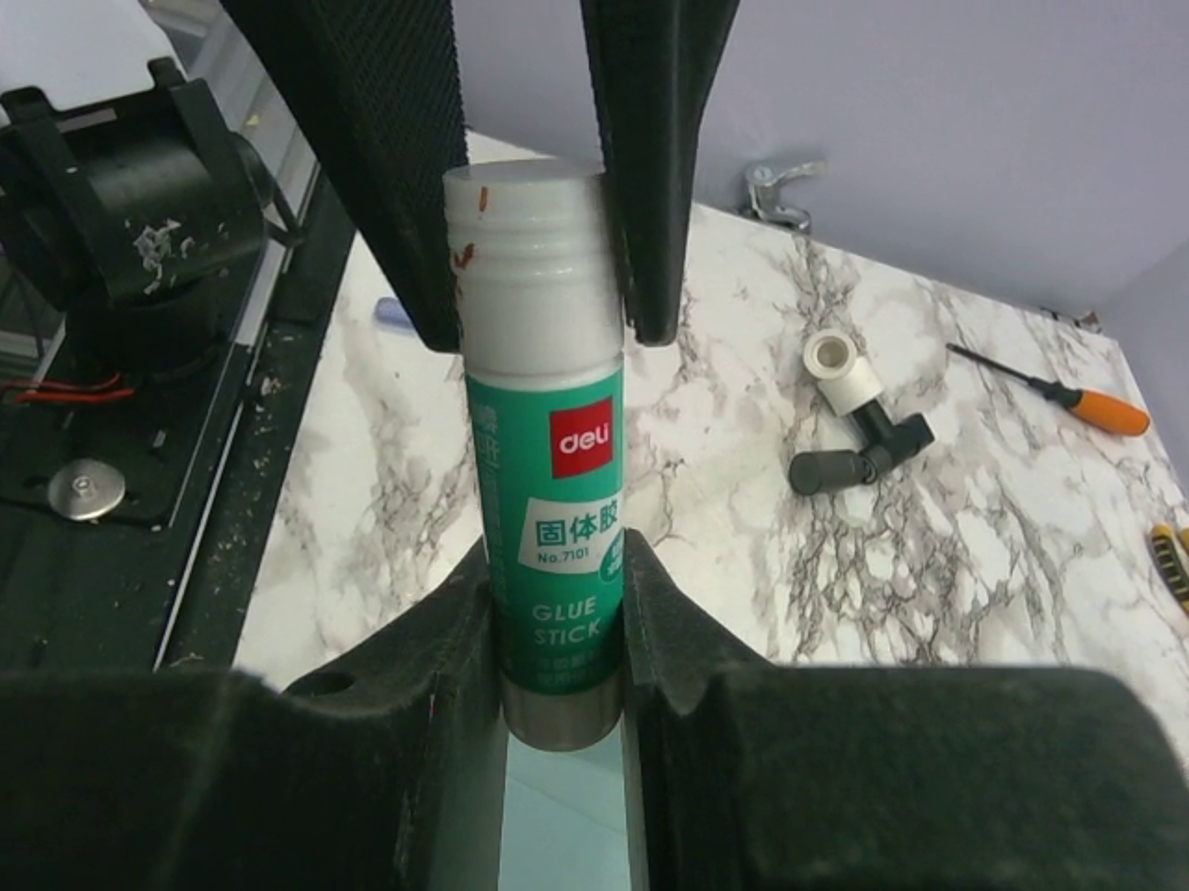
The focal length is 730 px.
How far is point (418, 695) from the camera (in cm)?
6.9
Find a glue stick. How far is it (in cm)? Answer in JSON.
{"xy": [530, 249], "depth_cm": 7.5}
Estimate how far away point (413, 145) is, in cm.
8.0
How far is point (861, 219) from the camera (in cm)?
65.9
